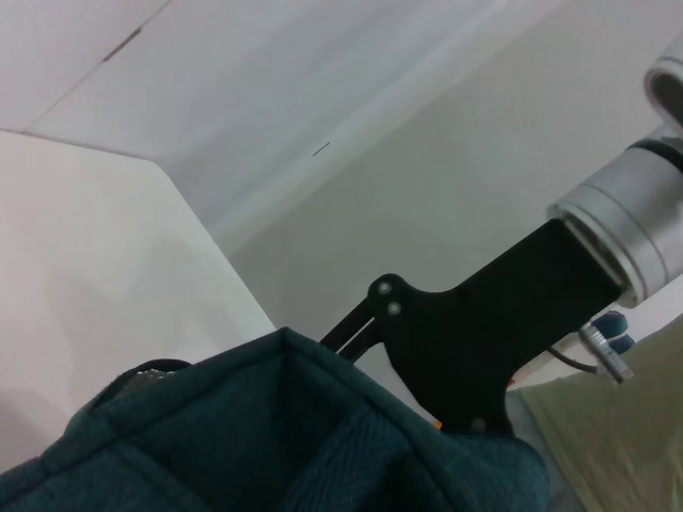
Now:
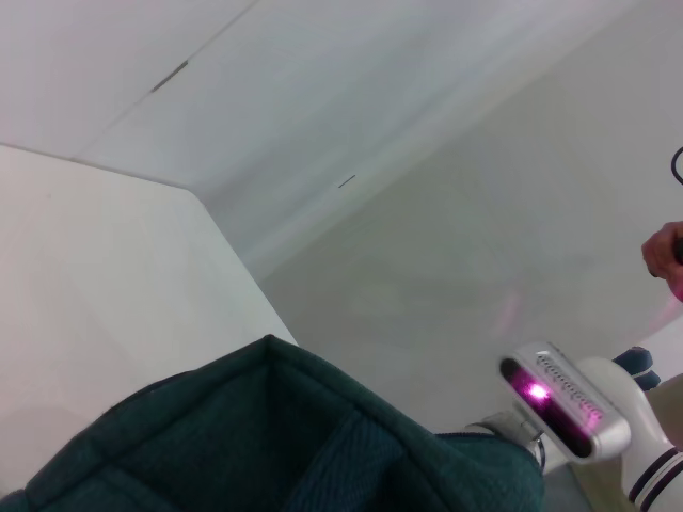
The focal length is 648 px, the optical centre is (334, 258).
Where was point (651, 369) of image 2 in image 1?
[626, 333]
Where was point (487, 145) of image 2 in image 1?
[463, 111]
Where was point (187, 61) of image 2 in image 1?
[140, 28]
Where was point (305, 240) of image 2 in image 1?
[281, 210]
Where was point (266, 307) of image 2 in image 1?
[235, 281]
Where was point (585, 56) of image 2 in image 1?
[561, 18]
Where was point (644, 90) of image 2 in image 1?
[619, 53]
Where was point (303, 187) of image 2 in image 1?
[275, 156]
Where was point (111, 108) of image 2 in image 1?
[61, 79]
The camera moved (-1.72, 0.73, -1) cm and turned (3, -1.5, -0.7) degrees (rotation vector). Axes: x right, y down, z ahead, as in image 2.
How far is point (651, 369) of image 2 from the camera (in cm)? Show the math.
In image 1: (626, 333)
Lens distortion: small
Corrected for the turn = (626, 333) rotated by (-3, 1.5, 0.7) degrees = (648, 373)
Shift in y = 373 - 369 = 4 px, too small to triangulate
Depth by eye ≈ 178.7 cm
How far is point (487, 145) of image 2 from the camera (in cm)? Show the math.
In image 1: (463, 111)
Lens distortion: small
Corrected for the turn = (463, 111) rotated by (-3, 1.5, 0.7) degrees = (481, 147)
Shift in x = 481 - 487 = -6 px, too small to triangulate
Depth by eye ≈ 153.0 cm
